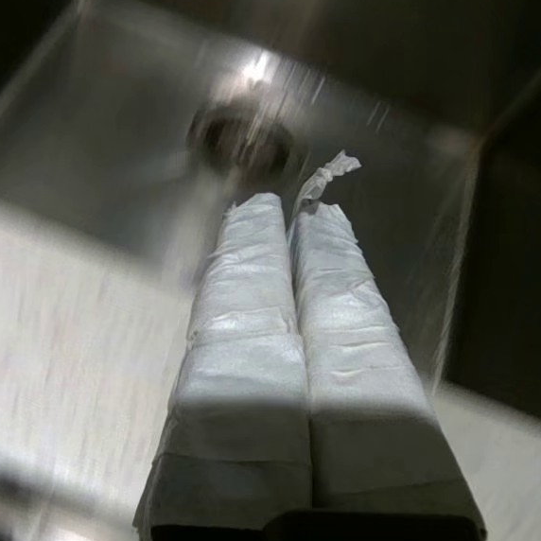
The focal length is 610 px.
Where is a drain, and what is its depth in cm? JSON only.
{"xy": [241, 141], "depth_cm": 60.5}
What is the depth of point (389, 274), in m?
0.562
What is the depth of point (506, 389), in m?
0.428
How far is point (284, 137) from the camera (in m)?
0.615
